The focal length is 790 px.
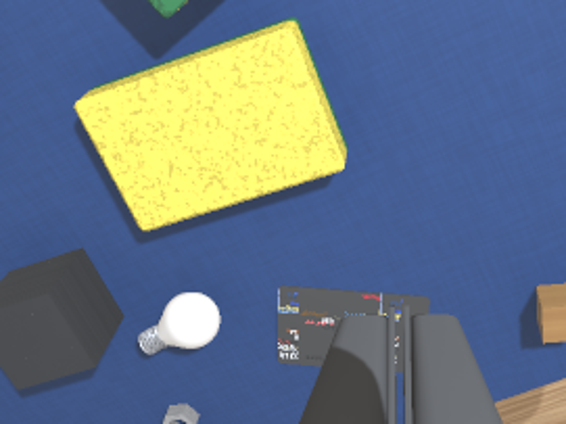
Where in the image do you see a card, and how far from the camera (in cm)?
(322,312), 45.2 cm

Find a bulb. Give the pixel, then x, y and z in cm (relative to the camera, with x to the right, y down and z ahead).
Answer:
(182, 324), at (-5.3, 6.1, 43.3)

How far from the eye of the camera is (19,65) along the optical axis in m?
0.413

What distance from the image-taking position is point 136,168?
40.0cm

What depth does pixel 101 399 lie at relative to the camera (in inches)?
19.85

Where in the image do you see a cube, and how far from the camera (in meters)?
(560,312), 0.405 meters

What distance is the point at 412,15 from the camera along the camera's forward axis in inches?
14.65

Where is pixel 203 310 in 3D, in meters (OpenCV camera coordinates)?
(-0.042, 0.053, 0.437)

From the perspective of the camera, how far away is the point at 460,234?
1.374ft

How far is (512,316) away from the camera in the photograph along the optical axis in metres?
0.437

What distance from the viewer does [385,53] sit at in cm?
38.2

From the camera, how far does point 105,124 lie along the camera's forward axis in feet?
1.284

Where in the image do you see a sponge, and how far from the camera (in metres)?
[216, 126], 0.384 metres
